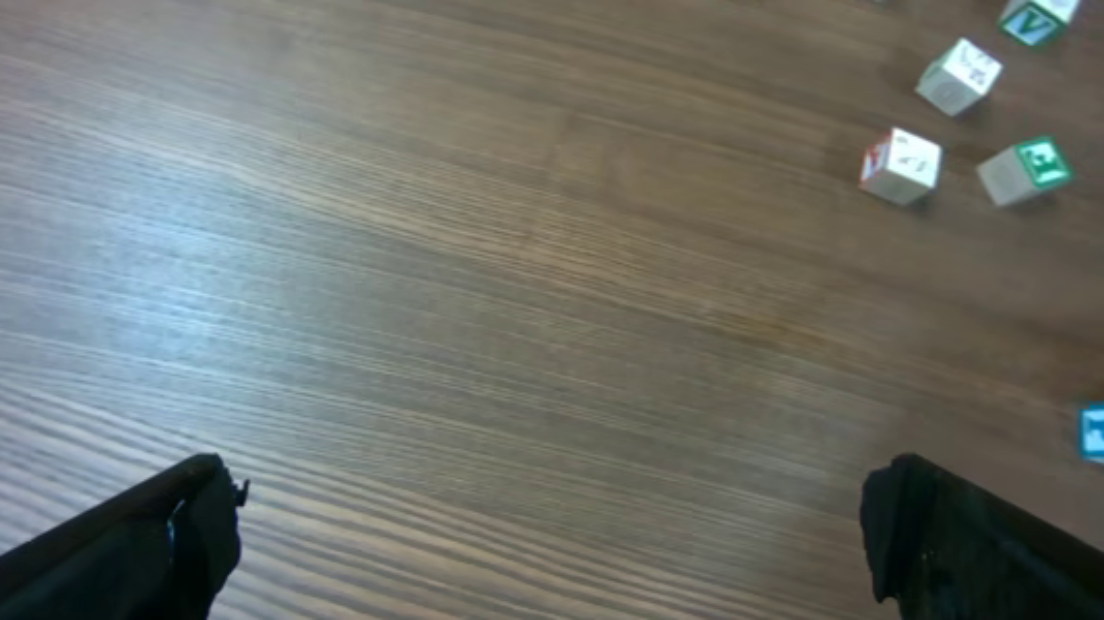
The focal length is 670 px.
<question>Tell me the width of the cat cube @ column 962, row 75 in the real world. I need it in cm. Leave out the unit.</question>
<answer>3.7</answer>
<question>How much is the width of the neighbour cube @ column 902, row 160 (cm)? Leave out the unit.</question>
<answer>4.1</answer>
<question>I want to know how far the cat cube @ column 962, row 75 is from the camera. I need it in cm. Leave out the unit.</question>
<answer>41.2</answer>
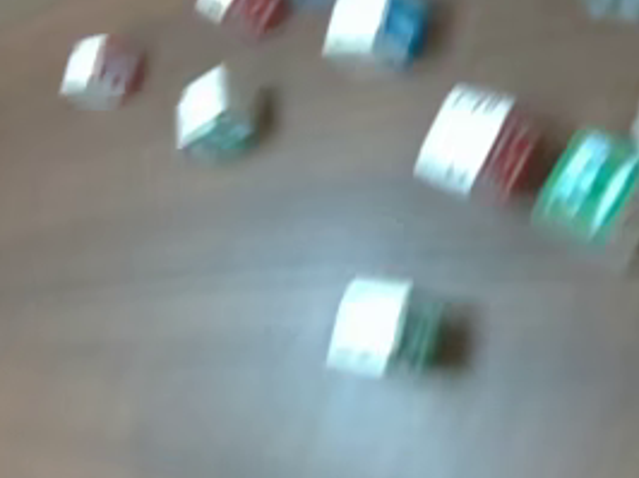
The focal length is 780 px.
<question>Tell me the width of the red-faced cube @ column 484, row 140 in the real world. I need it in cm. Leave out the unit.</question>
<answer>4.4</answer>
<question>I want to know how far the neighbour cube @ column 375, row 32 is from the camera. I need it in cm. Leave out the unit.</question>
<answer>36.0</answer>
